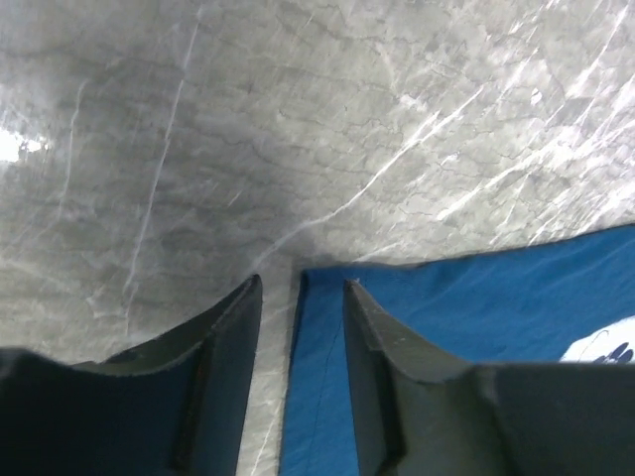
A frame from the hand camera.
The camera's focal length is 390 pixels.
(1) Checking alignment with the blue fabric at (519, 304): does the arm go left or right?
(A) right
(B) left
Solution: A
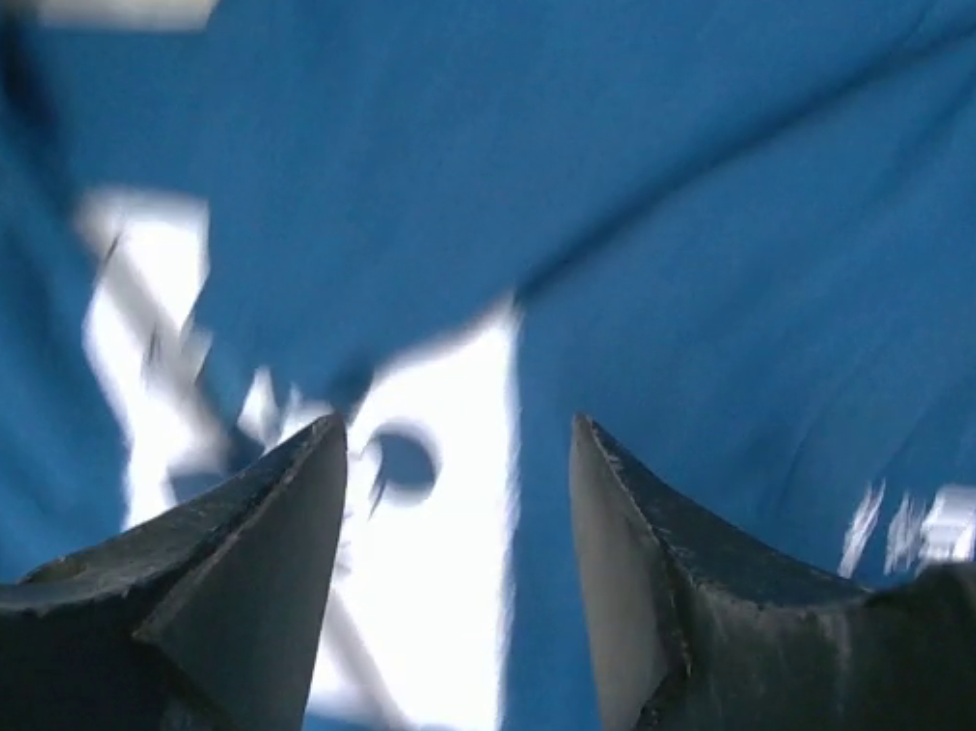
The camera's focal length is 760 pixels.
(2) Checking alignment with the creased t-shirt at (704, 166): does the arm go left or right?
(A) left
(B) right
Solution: B
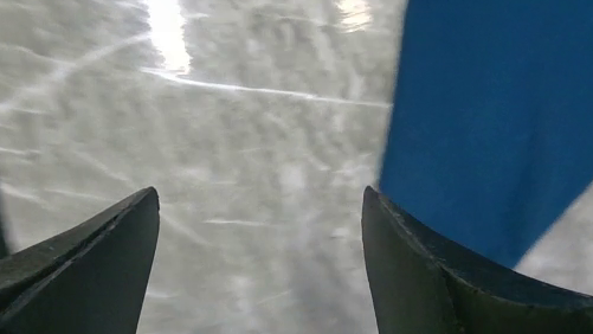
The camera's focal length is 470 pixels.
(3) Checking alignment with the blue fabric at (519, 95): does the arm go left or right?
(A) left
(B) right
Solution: B
